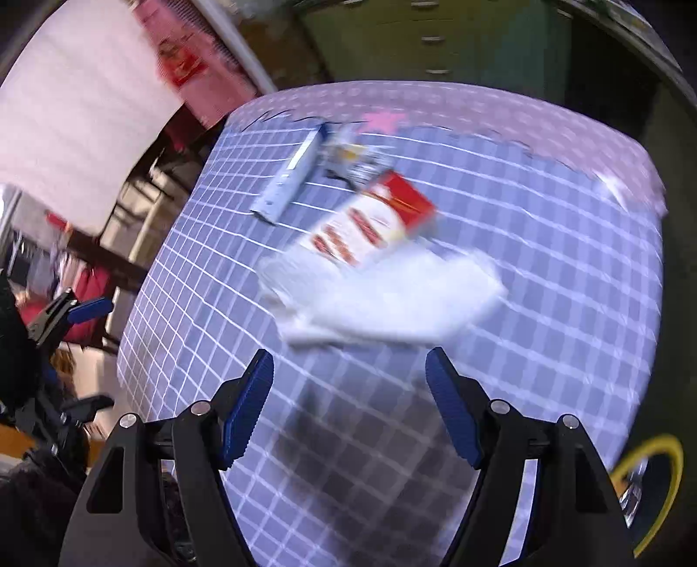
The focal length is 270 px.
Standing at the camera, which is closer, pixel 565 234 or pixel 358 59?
pixel 565 234

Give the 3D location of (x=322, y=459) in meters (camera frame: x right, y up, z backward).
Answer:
(-0.017, -0.124, -0.165)

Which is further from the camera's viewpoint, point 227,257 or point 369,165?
point 227,257

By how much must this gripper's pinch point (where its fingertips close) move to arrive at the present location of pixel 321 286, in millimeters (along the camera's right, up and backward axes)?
(-15, 37, -27)

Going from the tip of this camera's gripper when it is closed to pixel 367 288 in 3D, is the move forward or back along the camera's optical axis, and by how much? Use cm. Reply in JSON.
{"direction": "forward", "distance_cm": 2.9}

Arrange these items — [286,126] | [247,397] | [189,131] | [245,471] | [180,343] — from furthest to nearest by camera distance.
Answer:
[189,131] → [286,126] → [180,343] → [245,471] → [247,397]

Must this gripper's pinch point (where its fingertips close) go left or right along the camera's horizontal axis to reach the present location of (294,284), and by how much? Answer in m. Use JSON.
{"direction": "left", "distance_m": 0.032}

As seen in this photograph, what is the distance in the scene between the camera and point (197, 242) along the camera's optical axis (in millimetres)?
296

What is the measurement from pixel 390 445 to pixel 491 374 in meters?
0.080

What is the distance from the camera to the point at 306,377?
191 millimetres

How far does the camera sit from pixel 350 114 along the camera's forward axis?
0.269 m

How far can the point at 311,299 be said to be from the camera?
0.157m

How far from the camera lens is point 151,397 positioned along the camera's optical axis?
0.243 meters

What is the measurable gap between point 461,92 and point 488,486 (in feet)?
1.037

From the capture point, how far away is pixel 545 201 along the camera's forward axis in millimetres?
169

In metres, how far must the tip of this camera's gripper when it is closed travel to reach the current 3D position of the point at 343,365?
0.059

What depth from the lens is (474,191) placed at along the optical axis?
0.194 meters

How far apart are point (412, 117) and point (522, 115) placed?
0.120 meters

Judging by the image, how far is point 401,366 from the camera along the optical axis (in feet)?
0.562

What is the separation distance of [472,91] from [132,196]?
3.195 metres

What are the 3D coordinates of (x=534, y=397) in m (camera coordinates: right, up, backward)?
(0.123, -0.072, -0.132)

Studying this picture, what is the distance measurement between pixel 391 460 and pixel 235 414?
0.419 feet

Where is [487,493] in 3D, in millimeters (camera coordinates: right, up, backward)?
(32, -46, -40)

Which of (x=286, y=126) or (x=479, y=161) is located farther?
(x=286, y=126)

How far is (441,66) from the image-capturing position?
3.276 feet

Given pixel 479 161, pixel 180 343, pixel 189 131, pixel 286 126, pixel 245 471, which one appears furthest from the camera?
pixel 189 131

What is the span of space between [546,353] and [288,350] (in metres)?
0.190
